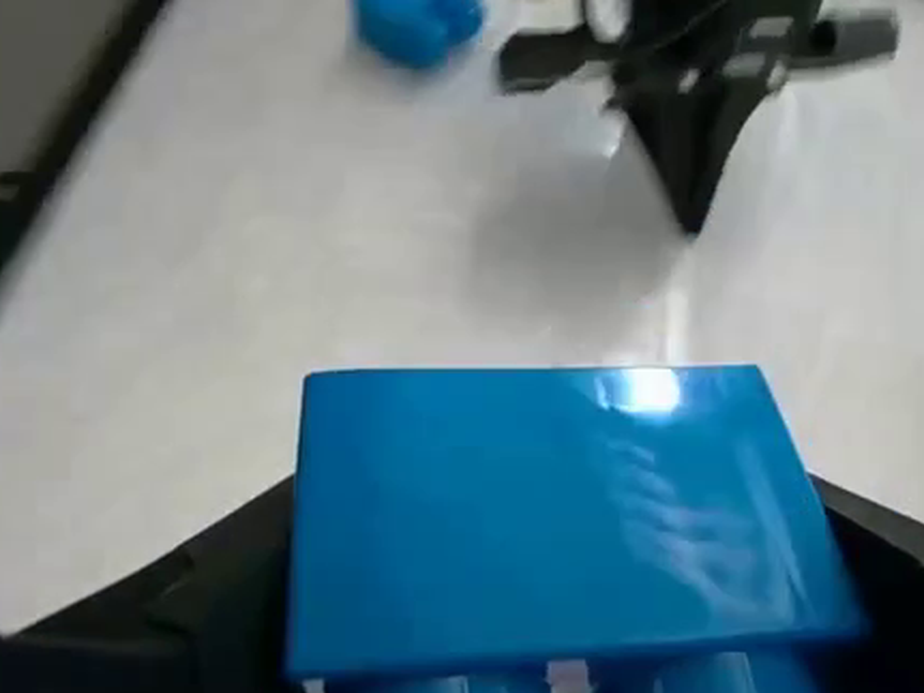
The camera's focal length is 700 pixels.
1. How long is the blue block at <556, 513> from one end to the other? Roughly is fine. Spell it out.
fifty-seven millimetres
